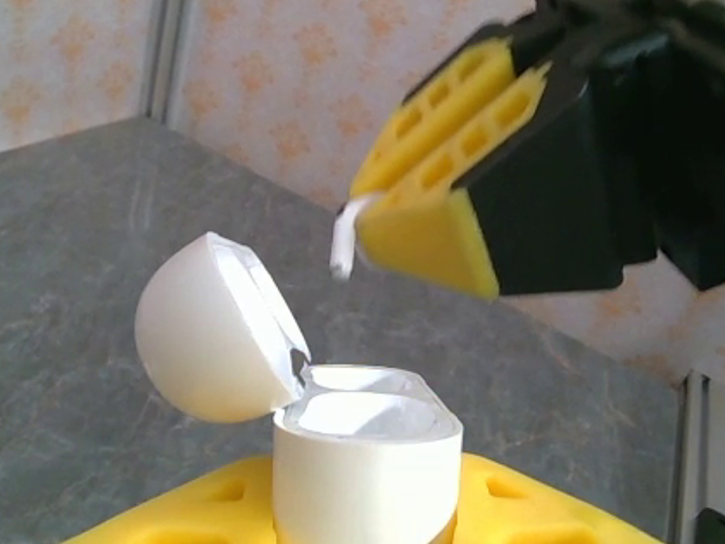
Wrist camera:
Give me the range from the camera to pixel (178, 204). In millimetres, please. Around 701 mm.
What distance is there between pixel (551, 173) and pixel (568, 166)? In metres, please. Around 0.004 m.
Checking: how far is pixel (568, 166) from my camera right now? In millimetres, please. Around 157 mm.
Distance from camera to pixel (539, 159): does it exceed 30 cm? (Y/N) N.
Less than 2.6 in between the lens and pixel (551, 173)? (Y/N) N.
